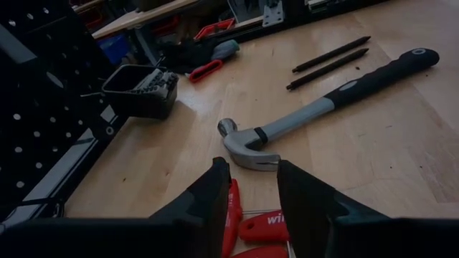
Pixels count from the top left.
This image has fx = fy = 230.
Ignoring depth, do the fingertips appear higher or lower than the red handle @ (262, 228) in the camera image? higher
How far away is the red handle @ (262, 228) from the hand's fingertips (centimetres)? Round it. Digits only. 11
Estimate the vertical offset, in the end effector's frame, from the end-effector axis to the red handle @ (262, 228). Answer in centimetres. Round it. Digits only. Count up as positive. -9
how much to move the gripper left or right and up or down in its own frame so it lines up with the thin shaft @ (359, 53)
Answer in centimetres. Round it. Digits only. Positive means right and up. 19, 5
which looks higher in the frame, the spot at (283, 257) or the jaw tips the jaw tips
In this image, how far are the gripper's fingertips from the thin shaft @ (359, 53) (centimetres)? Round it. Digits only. 35
